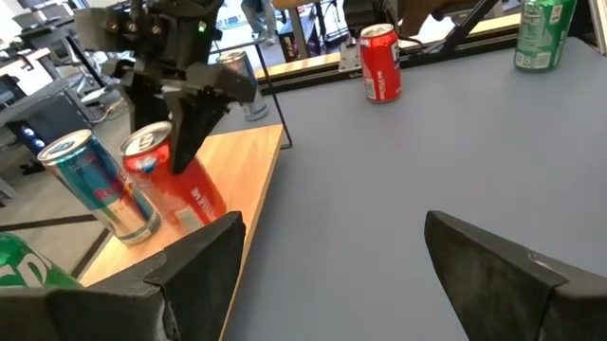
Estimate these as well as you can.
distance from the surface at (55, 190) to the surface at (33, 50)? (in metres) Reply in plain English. Looks like 1.61 meters.
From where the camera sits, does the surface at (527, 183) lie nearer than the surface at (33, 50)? Yes
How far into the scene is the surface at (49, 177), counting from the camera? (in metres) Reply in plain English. I'd say 2.74 meters.
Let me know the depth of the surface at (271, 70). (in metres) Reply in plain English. 0.84 meters from the camera.
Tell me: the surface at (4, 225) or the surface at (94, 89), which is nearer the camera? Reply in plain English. The nearer one is the surface at (4, 225).
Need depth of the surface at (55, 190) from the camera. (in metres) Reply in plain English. Somewhere near 2.50 meters.
